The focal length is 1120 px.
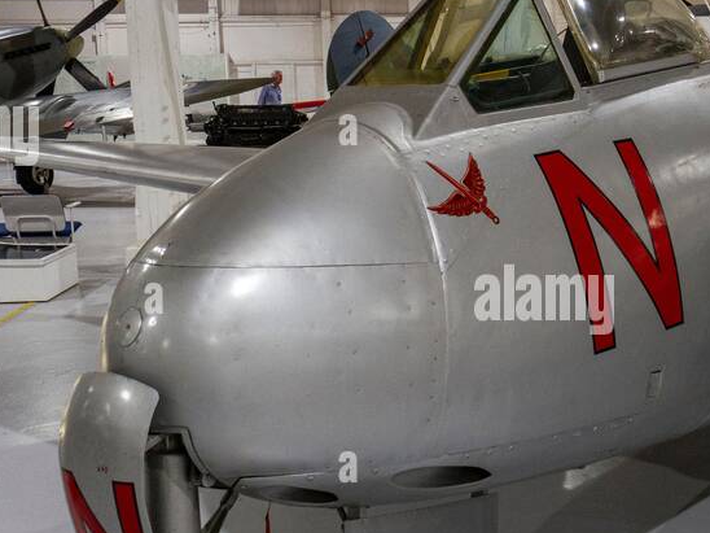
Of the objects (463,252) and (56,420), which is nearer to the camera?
(463,252)

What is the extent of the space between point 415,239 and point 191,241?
2.14 ft

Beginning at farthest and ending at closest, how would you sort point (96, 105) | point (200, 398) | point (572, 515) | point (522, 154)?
point (96, 105)
point (572, 515)
point (522, 154)
point (200, 398)

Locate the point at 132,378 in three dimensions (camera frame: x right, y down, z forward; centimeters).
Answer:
(-60, 31, 323)

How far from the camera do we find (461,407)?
11.2 ft

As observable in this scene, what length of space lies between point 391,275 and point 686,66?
2.15 metres

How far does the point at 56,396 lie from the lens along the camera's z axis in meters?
8.38

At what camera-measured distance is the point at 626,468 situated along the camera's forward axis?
614 cm

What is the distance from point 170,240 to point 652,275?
1.67 metres

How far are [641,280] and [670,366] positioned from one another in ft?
1.23

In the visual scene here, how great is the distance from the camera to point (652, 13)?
15.6ft

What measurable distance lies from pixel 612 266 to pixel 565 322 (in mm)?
318

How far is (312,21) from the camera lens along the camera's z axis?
3801 centimetres

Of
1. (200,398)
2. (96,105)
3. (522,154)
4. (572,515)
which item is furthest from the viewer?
(96,105)

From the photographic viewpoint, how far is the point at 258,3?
38261 millimetres

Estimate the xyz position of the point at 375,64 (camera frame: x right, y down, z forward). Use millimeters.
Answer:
(89, -770, 4413)

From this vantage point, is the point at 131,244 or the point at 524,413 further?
the point at 131,244

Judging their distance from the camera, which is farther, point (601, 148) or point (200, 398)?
point (601, 148)

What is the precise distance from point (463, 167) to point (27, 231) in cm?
1205

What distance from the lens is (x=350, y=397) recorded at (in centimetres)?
324

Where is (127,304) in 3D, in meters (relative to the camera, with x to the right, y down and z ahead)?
(-0.63, 0.11, 3.34)

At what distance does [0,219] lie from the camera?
1827 centimetres

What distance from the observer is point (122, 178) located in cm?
812
